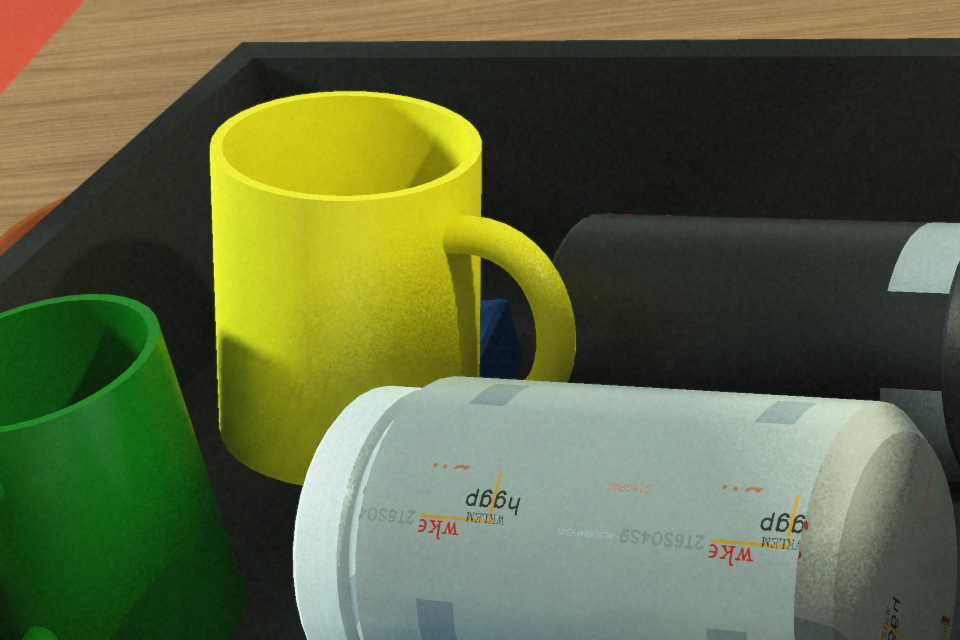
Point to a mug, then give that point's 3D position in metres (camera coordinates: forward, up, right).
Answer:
(354, 266), at (0.781, 0.013, -0.031)

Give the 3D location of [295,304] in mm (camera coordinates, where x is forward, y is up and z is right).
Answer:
(788, 4, -47)

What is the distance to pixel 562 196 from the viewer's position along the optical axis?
3.091 feet

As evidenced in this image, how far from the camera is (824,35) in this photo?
1.068 m

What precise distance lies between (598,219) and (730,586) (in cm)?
20.8

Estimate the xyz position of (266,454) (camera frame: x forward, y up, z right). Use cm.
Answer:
(81.3, -3.5, -5.6)

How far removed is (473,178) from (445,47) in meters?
0.153

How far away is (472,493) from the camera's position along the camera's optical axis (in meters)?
0.676

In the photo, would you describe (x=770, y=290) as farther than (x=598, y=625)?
Yes

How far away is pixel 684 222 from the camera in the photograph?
2.683ft

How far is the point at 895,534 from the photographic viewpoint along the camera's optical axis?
0.662 metres

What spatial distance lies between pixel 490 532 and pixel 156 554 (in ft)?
0.488

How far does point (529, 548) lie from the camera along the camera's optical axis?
66.5 cm

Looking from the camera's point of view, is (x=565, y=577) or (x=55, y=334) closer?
(x=565, y=577)

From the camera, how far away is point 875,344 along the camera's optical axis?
767 mm

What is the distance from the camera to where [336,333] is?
31.08 inches

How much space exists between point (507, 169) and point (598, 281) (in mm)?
143

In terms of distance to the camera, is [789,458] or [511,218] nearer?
[789,458]
